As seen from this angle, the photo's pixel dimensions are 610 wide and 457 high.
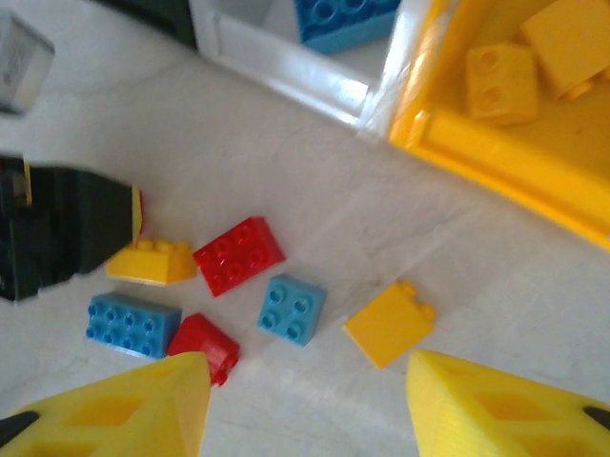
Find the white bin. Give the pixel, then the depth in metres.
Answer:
[287,71], 0.191 metres

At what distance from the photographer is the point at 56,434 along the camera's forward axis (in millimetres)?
58

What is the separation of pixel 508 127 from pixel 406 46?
8.0 centimetres

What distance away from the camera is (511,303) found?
196 millimetres

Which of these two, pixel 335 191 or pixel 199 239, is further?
pixel 199 239

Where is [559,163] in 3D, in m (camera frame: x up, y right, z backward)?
(0.027, 0.104, -0.149)

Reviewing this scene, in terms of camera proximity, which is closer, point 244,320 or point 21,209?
point 21,209

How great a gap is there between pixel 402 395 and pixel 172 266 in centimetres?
16.0

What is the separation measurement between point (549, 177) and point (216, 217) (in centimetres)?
18.7

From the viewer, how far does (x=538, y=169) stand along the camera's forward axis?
0.154 m

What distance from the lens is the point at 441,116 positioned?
160mm

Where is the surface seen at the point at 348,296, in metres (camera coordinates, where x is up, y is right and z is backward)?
(-0.040, 0.029, -0.224)

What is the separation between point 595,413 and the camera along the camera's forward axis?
0.061 meters

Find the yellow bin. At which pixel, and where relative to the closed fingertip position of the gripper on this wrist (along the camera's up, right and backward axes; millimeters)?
(496,157), offset (66, 83, -67)

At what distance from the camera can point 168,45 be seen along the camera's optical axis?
26.0cm

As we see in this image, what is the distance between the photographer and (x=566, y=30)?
6.67 inches

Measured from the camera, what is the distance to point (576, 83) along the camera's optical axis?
0.560ft

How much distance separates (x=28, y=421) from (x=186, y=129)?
223 mm
